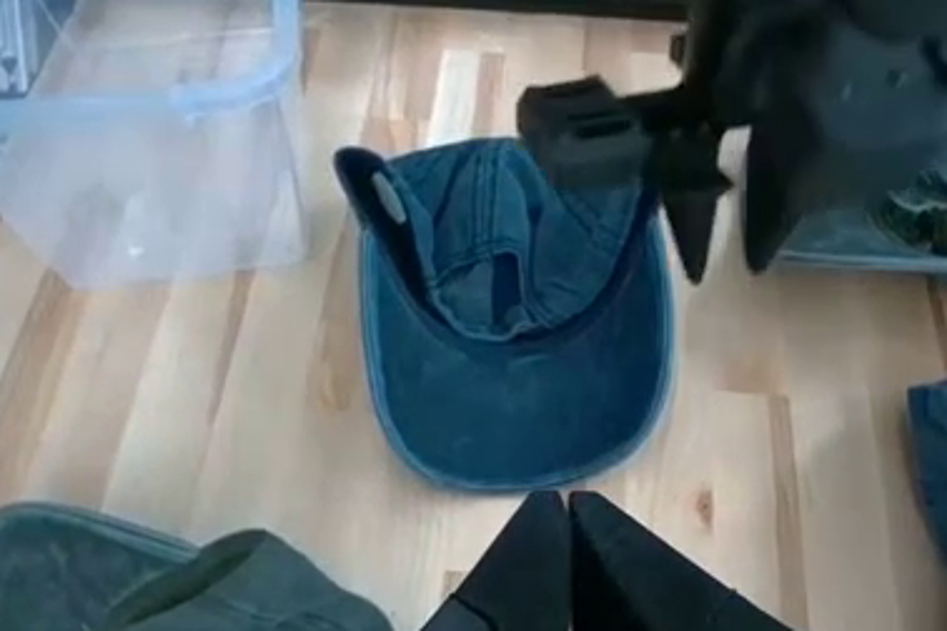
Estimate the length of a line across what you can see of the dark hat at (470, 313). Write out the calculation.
Physical span: about 15.4 cm
Edge pixels: (364, 330), (668, 283)
Apparent span = sqrt((668 - 364)^2 + (330 - 283)^2) = 308 px
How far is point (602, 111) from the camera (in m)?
0.30
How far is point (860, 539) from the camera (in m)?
0.41
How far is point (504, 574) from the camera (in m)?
0.08
